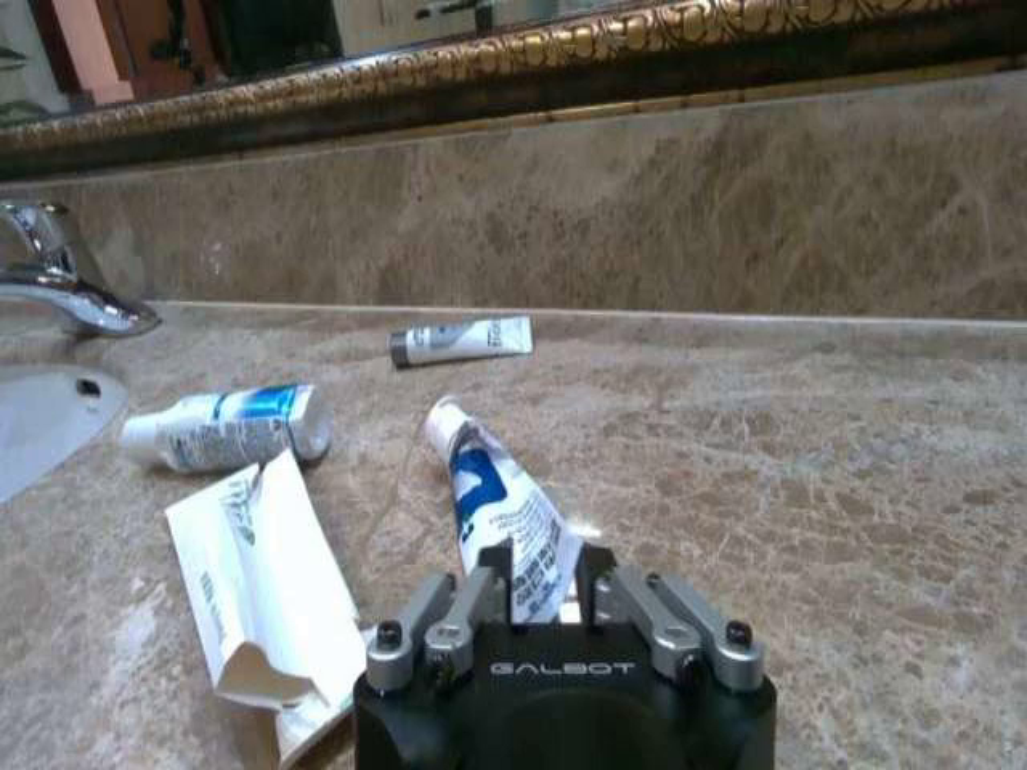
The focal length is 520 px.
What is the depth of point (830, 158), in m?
0.365
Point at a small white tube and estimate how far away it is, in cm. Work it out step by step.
Pixel: (490, 337)
Edges: (390, 350), (530, 333)
Size in the image = √((530 − 390)² + (350 − 333)²) = 141 px
Actual size ≈ 11.6 cm
Distance = focal length × actual size / size in the image = 520 × 11.6 / 141 = 42.8 cm
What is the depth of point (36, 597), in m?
0.278
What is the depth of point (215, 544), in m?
0.246
